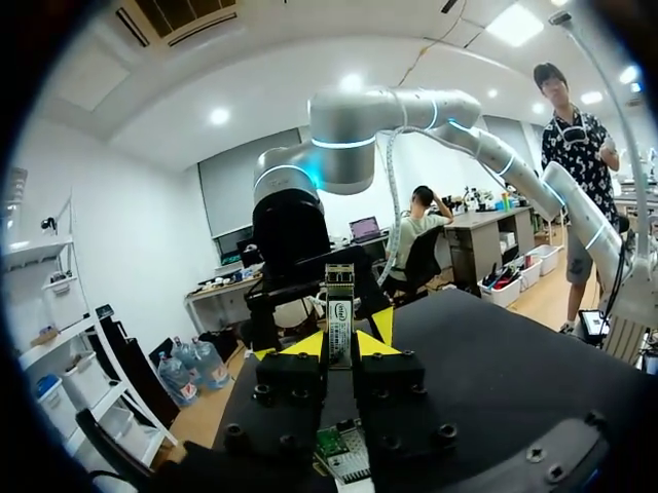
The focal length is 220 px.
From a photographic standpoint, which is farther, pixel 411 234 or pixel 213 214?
pixel 213 214

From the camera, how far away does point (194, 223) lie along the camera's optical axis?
9.083 feet

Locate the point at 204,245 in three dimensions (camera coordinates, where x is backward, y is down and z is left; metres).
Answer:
(-2.908, -0.080, 2.109)

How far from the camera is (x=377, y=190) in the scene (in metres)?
3.058

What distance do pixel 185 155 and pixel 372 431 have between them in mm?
3309

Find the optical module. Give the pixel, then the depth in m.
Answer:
[337,308], 0.107 m

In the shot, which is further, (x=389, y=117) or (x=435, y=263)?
(x=435, y=263)

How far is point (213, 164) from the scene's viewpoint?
2.864 m

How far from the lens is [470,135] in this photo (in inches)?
17.06

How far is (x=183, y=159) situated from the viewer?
2281 millimetres

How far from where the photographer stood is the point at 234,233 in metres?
3.113

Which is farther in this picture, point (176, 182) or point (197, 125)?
point (176, 182)

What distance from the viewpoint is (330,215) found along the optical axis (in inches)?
120.19

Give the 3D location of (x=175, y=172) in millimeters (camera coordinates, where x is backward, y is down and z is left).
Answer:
(-2356, -1168, 2418)

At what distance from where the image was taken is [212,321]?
8.673ft

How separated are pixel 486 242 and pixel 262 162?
6.492 feet

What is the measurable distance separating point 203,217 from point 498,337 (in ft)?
12.453

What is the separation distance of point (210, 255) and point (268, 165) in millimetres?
3349
